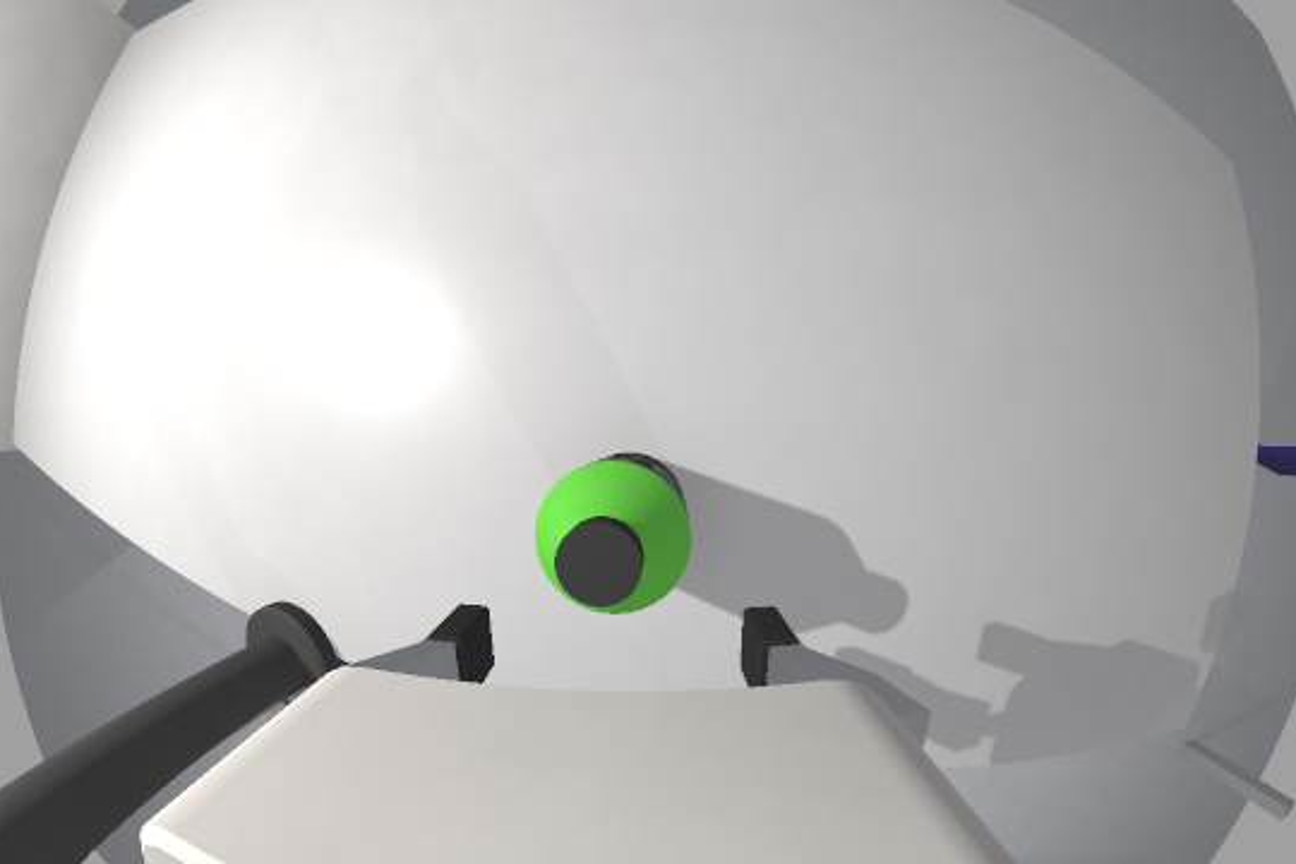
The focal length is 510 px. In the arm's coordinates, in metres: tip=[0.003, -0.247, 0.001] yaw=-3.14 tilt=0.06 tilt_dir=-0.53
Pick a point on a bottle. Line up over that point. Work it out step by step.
Bottle: pixel (606, 546)
Going straight down, the gripper lands at: (626, 599)
Offset right in the picture ≈ -0.004 m
Offset up in the picture ≈ 0.029 m
Picture right, in the arm's axes = (cos(yaw), sin(yaw)) = (cos(-3.14), sin(-3.14)) = (-1.000, -0.002)
Picture up, in the arm's axes = (-sin(yaw), cos(yaw)) = (0.002, -1.000)
Move = offset right × picture right + offset up × picture up = -0.004 × (-1.000, -0.002) + 0.029 × (0.002, -1.000) = (0.004, -0.029) m
Target = tip + move = (0.003, -0.247) + (0.004, -0.029) = (0.007, -0.276) m
Distance to move = √(0.004² + (-0.029)²) = 0.029 m
Lined up before moving (within 0.02 m)? 0.029 ≥ 0.02, so no
